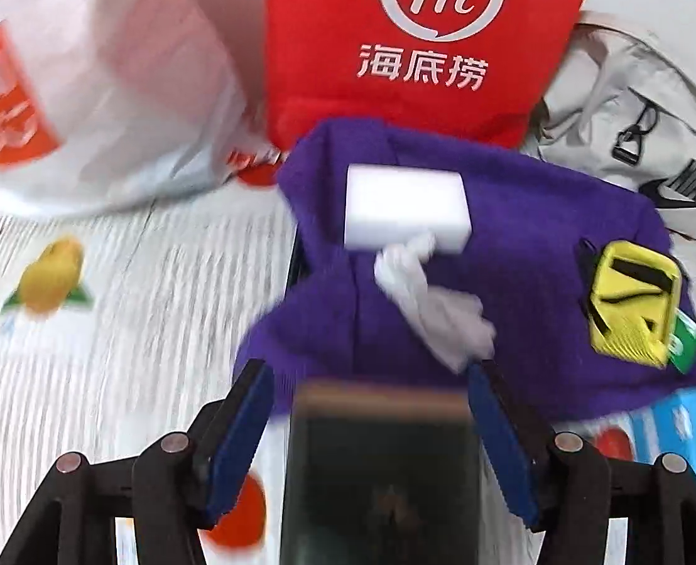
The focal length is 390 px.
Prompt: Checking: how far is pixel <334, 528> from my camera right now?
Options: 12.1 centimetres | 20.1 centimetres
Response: 12.1 centimetres

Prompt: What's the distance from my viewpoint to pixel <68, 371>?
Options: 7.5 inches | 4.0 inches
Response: 7.5 inches

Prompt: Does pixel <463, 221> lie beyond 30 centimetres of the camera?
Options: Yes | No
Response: No

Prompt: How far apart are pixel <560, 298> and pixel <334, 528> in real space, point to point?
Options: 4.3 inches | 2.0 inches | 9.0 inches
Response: 9.0 inches

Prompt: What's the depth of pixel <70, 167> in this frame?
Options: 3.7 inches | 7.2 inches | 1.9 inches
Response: 7.2 inches

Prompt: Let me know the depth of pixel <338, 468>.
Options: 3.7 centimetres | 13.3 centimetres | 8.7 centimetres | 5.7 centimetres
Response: 13.3 centimetres

